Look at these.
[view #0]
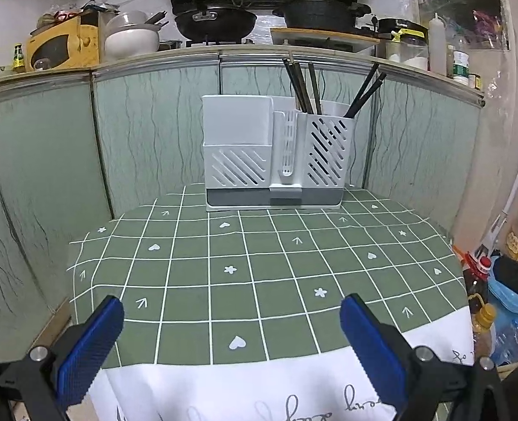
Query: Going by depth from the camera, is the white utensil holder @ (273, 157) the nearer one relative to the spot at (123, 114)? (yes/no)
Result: Yes.
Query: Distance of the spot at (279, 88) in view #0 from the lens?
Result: Roughly 68.9 cm.
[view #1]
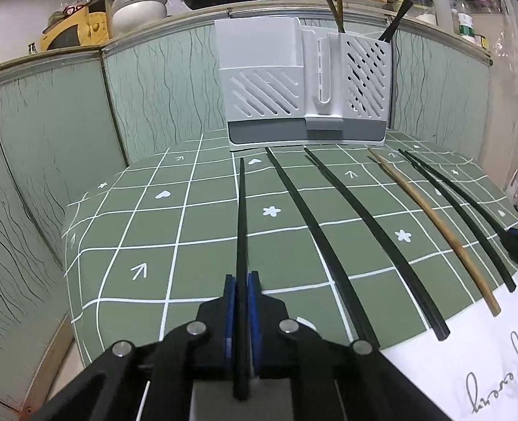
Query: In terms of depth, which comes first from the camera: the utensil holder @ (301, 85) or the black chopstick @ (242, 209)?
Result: The black chopstick.
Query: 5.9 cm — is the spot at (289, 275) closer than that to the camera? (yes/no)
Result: No.
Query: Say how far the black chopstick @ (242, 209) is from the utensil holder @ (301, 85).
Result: Roughly 18.7 cm.
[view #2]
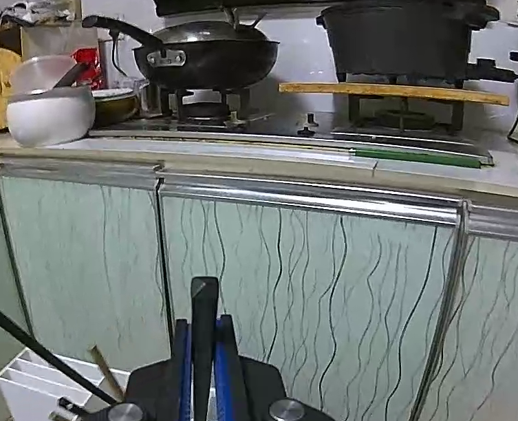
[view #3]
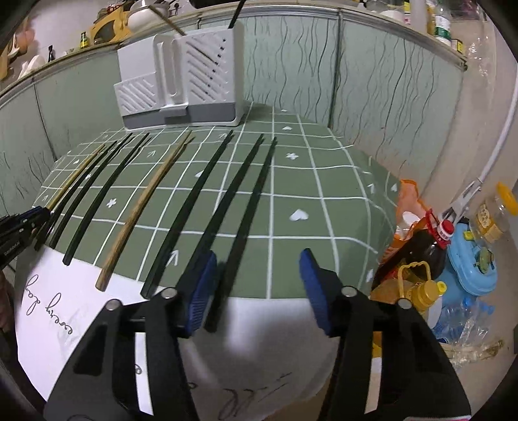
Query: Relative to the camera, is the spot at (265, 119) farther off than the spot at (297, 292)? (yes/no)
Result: Yes.
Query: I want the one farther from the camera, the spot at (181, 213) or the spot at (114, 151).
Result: The spot at (114, 151).
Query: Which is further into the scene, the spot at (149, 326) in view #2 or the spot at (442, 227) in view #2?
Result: The spot at (149, 326) in view #2.
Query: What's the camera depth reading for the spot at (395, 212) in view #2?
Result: Roughly 52.0 cm.
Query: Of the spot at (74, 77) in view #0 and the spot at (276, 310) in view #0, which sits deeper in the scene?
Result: The spot at (74, 77) in view #0.
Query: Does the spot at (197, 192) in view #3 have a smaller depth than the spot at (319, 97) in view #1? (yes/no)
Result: Yes.
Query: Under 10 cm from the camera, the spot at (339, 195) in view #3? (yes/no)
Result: No.
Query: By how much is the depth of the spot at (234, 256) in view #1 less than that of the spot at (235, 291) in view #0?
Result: 12.0 cm.
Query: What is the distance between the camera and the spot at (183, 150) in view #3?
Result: Roughly 24.5 cm.
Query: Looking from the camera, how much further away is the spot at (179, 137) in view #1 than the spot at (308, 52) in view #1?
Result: Roughly 46.4 cm.
